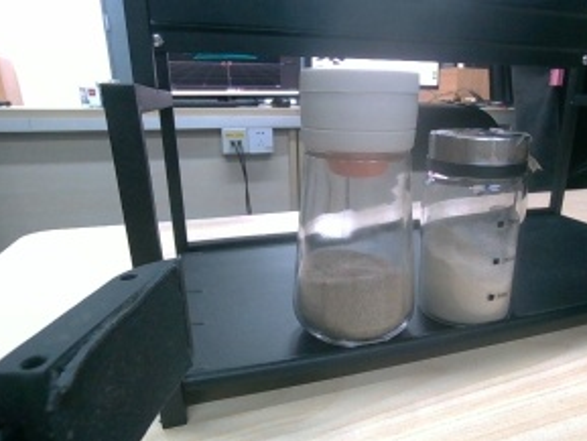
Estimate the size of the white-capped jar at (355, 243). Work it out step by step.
Real size ≈ 14.9 cm
Opposite edges: (353, 346), (359, 70)
Size in pixels = √((359 − 353)² + (346 − 70)²) = 276 px
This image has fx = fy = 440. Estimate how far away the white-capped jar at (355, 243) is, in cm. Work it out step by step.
Depth = focal length × real size / size in pixels = 440 × 14.9 / 276 = 23.8 cm
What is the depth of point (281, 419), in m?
0.226
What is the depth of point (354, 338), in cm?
25.6
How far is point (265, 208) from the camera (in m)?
1.760
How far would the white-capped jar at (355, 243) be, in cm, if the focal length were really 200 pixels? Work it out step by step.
Depth = focal length × real size / size in pixels = 200 × 14.9 / 276 = 10.8 cm
